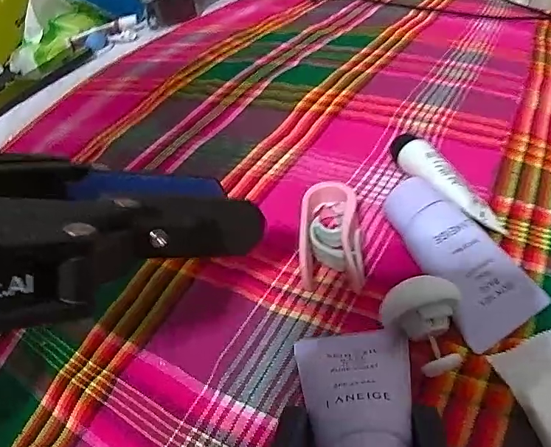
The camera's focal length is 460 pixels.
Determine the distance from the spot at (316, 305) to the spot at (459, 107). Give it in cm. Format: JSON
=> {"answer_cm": 16.7}
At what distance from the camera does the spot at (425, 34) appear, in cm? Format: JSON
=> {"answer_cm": 36.3}
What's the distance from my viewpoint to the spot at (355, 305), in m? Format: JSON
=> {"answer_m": 0.160}
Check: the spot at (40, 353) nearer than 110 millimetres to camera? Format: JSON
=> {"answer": false}
